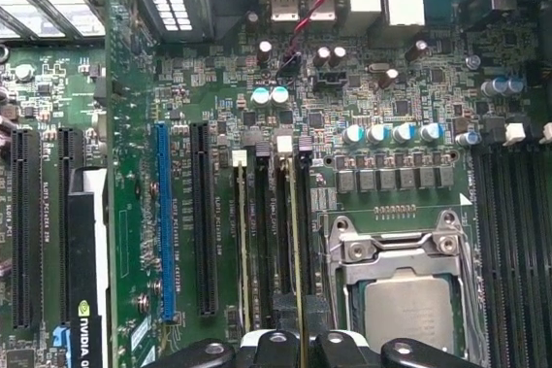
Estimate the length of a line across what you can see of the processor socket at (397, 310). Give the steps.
True size ~ 4.4 cm
Opposite edges: (364, 310), (452, 310)
Size in pixels = 452 - 364 = 88 px
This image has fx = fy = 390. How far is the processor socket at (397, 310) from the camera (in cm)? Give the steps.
Depth = focal length * true size / size in pixels = 390 * 4.4 / 88 = 19.5 cm
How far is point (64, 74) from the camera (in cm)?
18.7
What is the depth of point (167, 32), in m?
0.181
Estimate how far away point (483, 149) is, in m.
0.193
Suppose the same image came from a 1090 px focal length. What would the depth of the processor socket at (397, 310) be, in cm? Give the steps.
Depth = focal length * true size / size in pixels = 1090 * 4.4 / 88 = 54.5 cm
